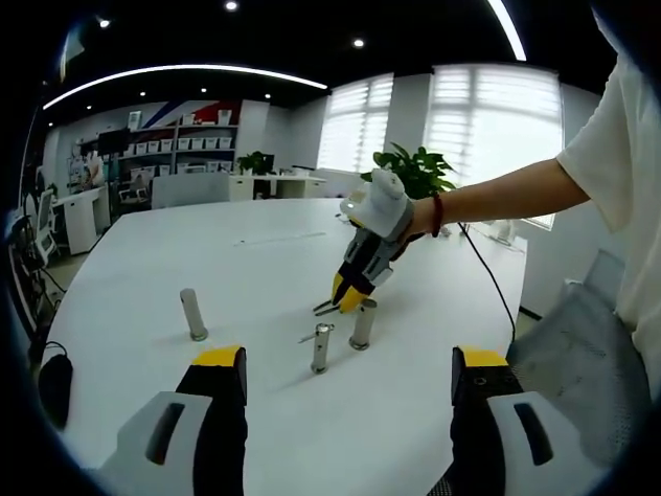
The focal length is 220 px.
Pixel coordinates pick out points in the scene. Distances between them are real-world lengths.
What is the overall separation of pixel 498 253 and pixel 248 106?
564.8 centimetres

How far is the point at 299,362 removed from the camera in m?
0.22

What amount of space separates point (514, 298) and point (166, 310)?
70.8cm

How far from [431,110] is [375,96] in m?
1.13

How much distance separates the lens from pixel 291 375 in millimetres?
204

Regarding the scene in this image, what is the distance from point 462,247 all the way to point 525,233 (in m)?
1.68

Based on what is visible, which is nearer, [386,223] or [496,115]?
[386,223]

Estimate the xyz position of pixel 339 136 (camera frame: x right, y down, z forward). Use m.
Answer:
(0.138, -2.053, 3.715)

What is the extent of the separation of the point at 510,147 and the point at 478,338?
7.911ft

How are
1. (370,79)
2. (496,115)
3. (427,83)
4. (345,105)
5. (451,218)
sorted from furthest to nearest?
(345,105), (370,79), (427,83), (496,115), (451,218)

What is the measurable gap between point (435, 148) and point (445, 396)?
278.3 centimetres

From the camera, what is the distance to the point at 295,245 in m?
0.56

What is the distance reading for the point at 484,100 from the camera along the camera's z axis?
163.3cm

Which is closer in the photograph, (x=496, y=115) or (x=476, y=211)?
(x=476, y=211)

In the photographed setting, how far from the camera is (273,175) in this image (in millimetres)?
3512

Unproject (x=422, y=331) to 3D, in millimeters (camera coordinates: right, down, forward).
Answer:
(134, 123, 290)

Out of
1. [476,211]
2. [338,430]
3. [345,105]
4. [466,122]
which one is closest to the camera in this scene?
[338,430]

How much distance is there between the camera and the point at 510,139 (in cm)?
153.2

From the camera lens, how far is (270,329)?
268 millimetres

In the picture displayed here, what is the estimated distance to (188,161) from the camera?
3915 millimetres

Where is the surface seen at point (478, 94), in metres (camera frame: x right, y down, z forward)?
(1.670, -1.813, 1.666)

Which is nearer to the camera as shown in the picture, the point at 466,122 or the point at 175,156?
the point at 466,122

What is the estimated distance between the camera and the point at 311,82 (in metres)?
3.31
